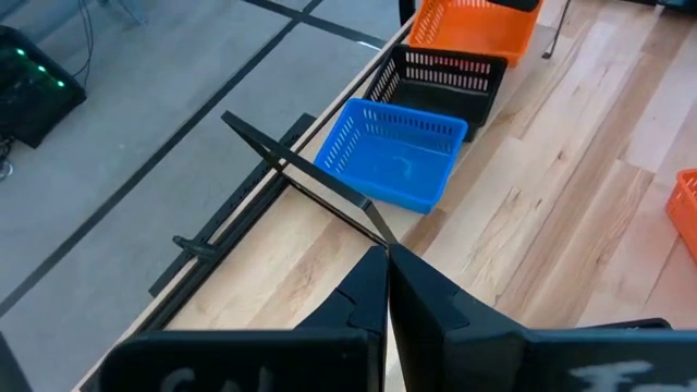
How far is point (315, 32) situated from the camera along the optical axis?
6.902 ft

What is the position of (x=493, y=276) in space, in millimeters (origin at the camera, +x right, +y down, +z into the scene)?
(167, 90, 414)

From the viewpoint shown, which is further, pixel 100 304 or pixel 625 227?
pixel 100 304

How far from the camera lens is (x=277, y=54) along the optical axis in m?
2.083

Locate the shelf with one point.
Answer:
[295,175]

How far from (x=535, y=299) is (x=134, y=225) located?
6.036ft

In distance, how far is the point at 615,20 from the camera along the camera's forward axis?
0.553m

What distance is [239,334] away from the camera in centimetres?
3.6

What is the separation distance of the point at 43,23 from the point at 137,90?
1.090 metres

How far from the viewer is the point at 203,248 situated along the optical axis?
0.480m

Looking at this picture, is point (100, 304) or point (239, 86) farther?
point (239, 86)

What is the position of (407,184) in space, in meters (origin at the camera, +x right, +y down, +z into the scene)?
(0.070, -0.019, 0.441)

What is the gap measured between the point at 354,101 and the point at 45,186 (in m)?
2.370

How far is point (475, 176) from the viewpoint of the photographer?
0.478 m

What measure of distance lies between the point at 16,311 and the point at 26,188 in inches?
30.73

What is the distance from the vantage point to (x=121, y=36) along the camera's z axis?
8.522ft

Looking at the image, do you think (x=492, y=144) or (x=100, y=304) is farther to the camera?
(x=100, y=304)

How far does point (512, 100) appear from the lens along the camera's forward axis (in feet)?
1.719
